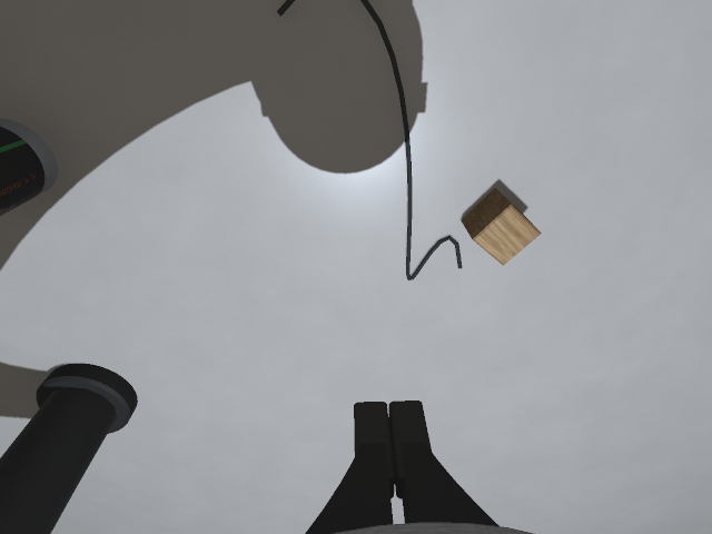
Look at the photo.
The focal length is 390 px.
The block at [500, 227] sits 28.5 cm from the camera.
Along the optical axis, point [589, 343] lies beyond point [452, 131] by 11.2 cm.
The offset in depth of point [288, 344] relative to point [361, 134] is 10.4 cm.
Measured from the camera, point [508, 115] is 27.9 cm away.
